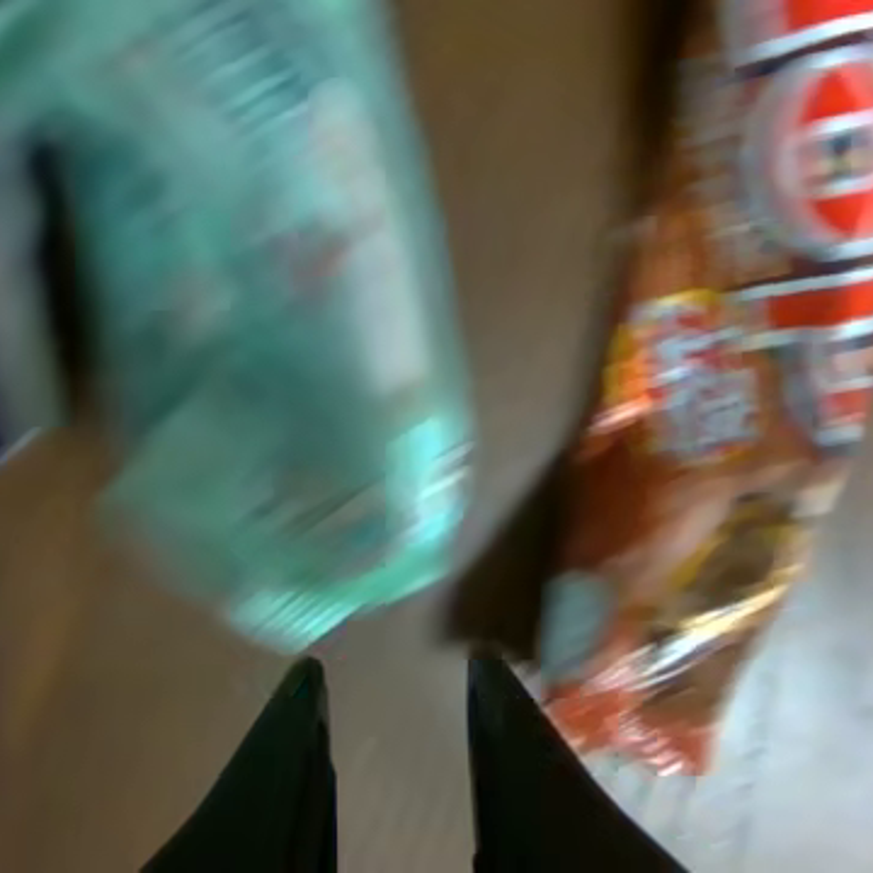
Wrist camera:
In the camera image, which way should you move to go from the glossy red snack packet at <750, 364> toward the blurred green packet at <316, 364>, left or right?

left

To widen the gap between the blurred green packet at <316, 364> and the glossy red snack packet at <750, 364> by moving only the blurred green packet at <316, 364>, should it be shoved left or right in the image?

left

